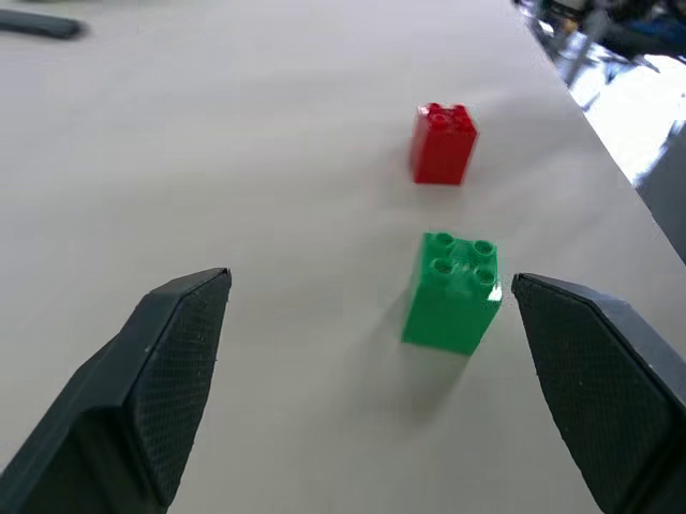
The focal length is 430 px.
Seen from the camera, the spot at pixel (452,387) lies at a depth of 16.1 cm.
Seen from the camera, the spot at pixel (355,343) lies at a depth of 17.5 cm.
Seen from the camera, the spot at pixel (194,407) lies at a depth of 7.7 cm.
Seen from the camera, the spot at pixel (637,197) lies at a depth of 26.5 cm.
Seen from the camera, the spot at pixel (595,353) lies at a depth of 7.1 cm.
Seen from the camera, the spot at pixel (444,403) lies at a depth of 15.6 cm.
